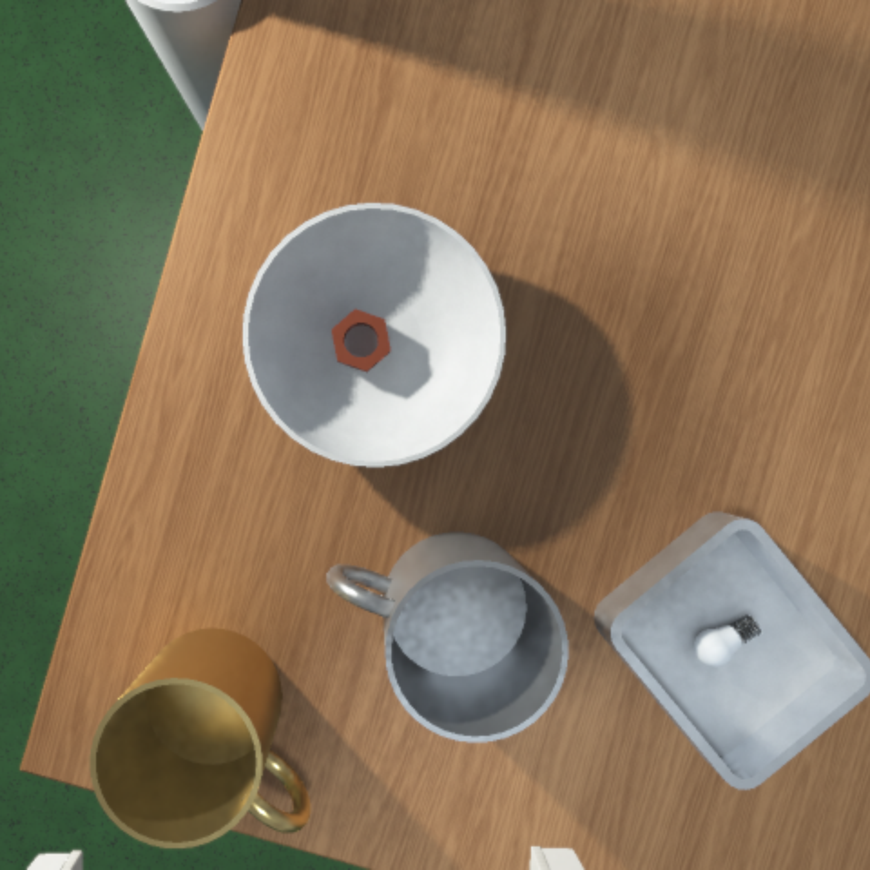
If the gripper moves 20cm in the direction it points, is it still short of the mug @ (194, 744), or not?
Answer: yes
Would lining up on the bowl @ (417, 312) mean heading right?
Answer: yes
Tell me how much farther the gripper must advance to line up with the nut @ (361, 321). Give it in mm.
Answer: ~337mm
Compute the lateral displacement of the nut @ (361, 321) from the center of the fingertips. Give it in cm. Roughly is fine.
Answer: right: 1cm
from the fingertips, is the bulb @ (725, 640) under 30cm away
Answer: no
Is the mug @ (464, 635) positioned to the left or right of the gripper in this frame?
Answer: right
